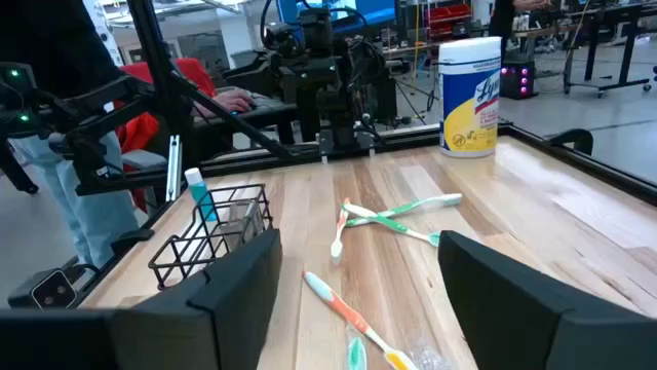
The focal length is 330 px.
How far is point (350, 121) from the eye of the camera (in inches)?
29.17

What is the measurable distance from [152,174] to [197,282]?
2.649 feet

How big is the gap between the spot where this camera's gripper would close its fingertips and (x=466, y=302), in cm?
3.6

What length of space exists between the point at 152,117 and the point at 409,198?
1.39 m

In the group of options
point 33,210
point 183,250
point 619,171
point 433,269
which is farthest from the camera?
point 33,210

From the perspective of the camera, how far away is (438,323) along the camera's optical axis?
11.82 inches

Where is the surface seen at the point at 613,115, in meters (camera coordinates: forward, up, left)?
(3.413, 0.727, -2.947)

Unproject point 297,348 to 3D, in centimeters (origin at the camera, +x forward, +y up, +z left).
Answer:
(29.5, -14.5, 2.8)

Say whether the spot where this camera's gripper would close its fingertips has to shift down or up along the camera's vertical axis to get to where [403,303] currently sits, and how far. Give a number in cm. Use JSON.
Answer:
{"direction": "down", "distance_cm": 9.8}

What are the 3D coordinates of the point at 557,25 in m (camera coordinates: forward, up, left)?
(4.527, 2.206, -3.147)

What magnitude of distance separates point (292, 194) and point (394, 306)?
0.33 m

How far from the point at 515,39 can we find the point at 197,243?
581.0cm

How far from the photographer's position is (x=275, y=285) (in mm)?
98

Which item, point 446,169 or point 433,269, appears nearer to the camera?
point 433,269

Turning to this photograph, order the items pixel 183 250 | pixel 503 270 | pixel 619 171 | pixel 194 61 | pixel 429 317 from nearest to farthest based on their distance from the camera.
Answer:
pixel 503 270
pixel 429 317
pixel 183 250
pixel 619 171
pixel 194 61

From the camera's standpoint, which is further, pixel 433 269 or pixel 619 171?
pixel 619 171

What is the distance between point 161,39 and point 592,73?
5946 mm

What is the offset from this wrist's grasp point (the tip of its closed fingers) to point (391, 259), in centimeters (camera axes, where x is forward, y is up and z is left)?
(28.7, -6.9, -6.4)

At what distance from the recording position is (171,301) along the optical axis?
0.06 meters

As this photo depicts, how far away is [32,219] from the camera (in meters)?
2.66

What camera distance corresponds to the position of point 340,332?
0.30 metres

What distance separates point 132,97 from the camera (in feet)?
2.34

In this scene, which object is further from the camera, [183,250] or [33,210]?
[33,210]

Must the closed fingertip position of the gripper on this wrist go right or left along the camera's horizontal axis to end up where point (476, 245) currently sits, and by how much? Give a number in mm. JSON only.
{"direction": "right", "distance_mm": 30}

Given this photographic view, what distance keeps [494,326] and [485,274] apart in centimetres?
1.1

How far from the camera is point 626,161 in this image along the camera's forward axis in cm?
245.9

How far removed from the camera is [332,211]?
0.53 m
